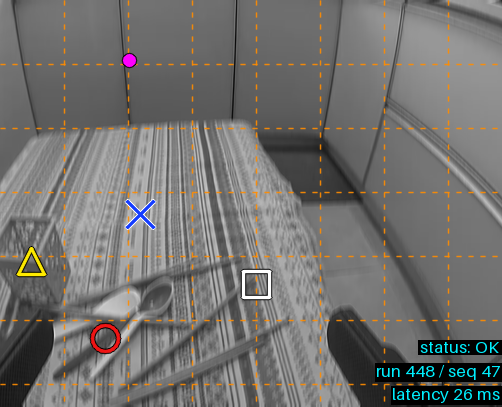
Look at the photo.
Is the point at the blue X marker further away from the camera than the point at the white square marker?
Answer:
Yep.
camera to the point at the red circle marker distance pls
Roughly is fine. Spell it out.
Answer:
Three hundred thirty-seven millimetres.
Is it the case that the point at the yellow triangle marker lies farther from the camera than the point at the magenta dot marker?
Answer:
Nope.
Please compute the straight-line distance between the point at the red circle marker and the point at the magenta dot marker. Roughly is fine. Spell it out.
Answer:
One thousand twenty-four millimetres.
